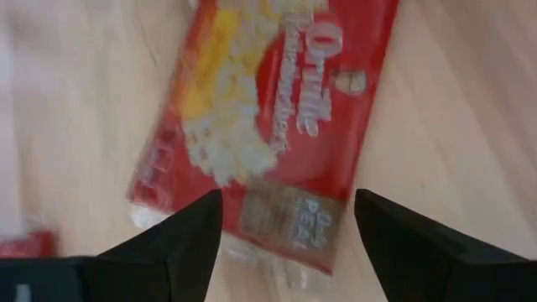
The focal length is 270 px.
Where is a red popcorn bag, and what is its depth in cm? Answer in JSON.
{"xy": [258, 138], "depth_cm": 12.3}
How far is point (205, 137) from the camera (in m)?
0.13
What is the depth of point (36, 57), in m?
0.18
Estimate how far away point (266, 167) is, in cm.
12.1
